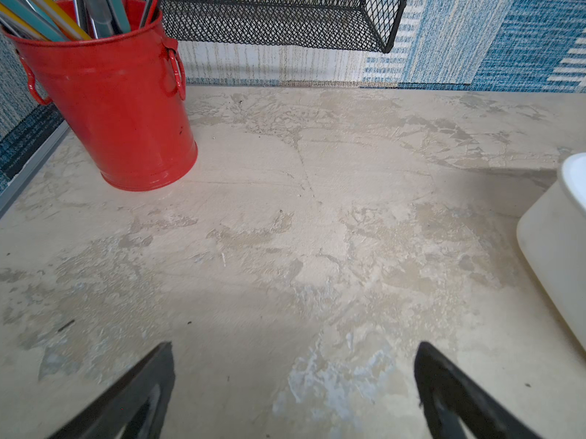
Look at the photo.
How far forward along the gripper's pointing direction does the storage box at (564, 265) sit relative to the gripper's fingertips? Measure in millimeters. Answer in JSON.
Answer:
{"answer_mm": 68}
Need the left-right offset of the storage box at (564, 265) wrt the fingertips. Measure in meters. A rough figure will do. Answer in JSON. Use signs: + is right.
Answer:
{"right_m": 0.18}
